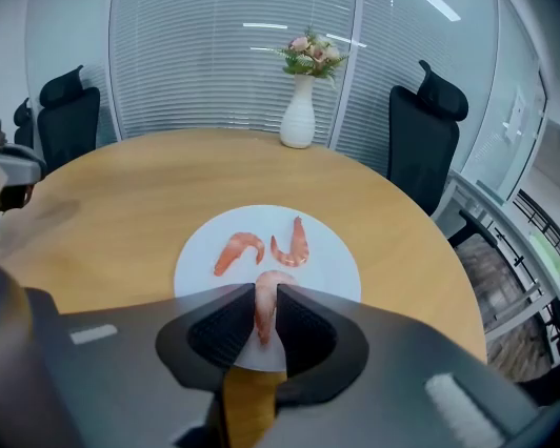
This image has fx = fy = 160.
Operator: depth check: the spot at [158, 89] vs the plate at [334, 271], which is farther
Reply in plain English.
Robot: Comparing the plate at [334, 271] and the spot at [158, 89], the more distant object is the spot at [158, 89].
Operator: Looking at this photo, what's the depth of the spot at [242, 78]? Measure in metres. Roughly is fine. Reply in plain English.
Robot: From the viewpoint of this photo, the spot at [242, 78] is 0.45 m away.
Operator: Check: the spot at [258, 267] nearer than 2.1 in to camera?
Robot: No
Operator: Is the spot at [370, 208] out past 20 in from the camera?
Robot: No
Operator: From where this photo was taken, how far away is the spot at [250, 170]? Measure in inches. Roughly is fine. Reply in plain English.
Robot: Relative to the camera, the spot at [250, 170] sits at a depth of 11 in.
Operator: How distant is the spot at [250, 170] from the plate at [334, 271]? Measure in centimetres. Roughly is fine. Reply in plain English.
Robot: The vector from the plate at [334, 271] to the spot at [250, 170] has a length of 22 cm.
